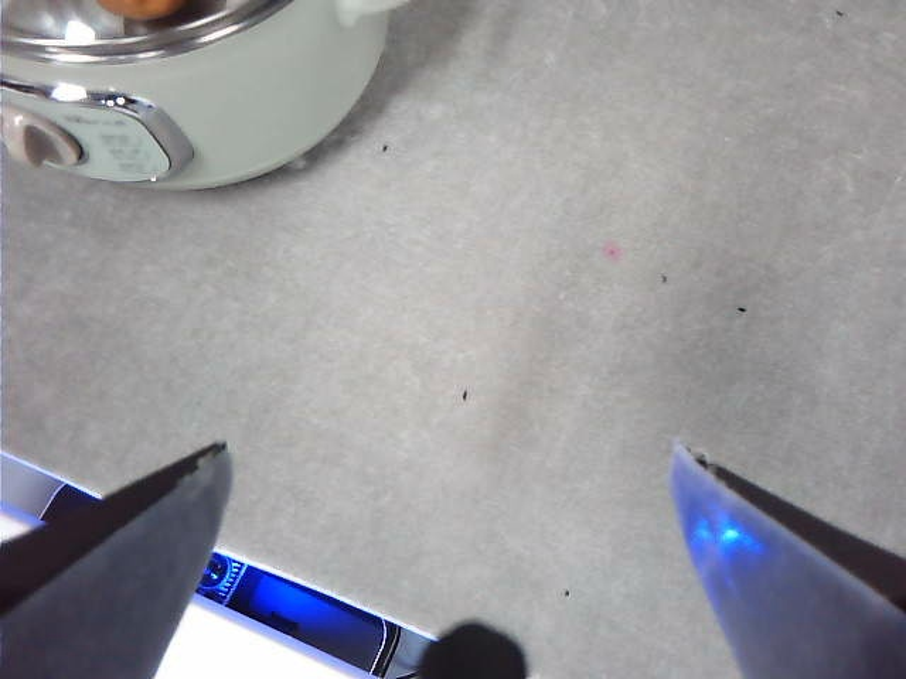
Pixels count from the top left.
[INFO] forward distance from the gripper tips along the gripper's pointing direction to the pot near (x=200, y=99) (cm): 19.8
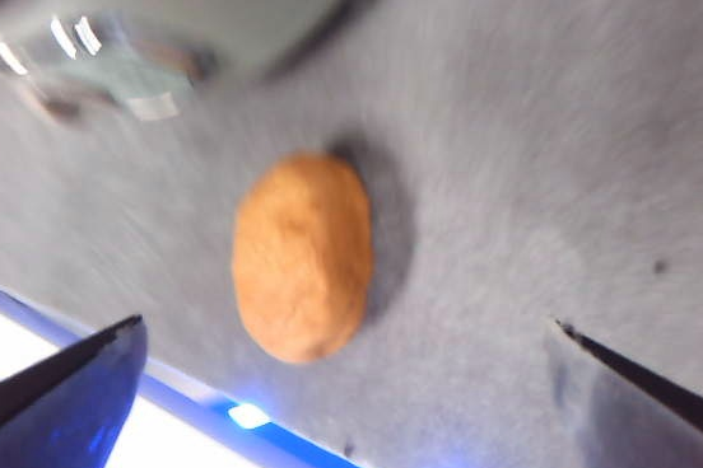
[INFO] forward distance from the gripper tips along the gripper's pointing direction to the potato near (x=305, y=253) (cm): 10.3
